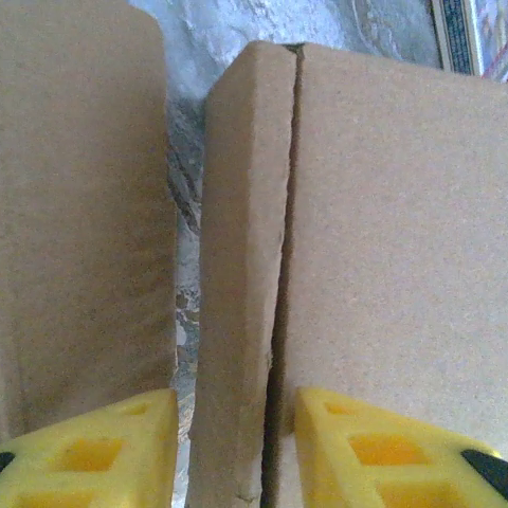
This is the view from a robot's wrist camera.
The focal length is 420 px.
Prompt: A vertical line starts at the photo's centre and slides sideways. To cross the cardboard at pixel (29, 249) before reaching a side edge, which way should it slide, right or left?
Response: left

Prompt: If a curtain were drawn across the photo starting from the right edge, would the cardboard at pixel (29, 249) be hidden before the centre is?
Response: no

